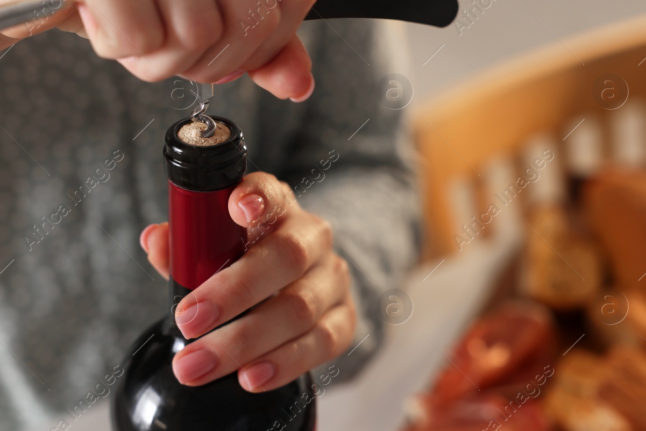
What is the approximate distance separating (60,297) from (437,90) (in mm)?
1653

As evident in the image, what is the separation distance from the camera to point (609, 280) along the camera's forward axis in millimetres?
675

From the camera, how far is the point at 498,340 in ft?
1.99

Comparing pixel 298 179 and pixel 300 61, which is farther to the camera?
pixel 298 179

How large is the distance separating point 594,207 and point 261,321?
0.48 metres

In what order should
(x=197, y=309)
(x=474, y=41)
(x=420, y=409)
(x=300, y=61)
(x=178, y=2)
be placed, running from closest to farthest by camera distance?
(x=178, y=2) < (x=300, y=61) < (x=197, y=309) < (x=420, y=409) < (x=474, y=41)

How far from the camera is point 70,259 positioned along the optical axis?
0.67m

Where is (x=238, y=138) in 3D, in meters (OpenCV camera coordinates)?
(-0.03, -0.03, 0.25)

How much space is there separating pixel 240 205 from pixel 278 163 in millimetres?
534

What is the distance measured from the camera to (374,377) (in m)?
0.64

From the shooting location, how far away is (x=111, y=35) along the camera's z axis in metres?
0.20

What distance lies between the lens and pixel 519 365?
595 mm

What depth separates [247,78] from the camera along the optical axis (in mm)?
685

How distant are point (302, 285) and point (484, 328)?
315mm

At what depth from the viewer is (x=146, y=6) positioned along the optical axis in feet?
0.67

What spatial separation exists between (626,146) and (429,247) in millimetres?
1271

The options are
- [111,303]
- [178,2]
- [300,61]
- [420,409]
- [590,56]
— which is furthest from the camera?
[590,56]

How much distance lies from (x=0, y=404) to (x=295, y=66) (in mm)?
654

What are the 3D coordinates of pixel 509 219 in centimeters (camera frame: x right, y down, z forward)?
(27, 1, 99)

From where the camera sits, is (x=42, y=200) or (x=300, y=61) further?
(x=42, y=200)

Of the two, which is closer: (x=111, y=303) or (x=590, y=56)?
(x=111, y=303)

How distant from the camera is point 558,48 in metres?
0.90

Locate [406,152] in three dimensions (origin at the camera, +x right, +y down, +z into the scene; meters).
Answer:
(0.10, -0.07, 0.77)
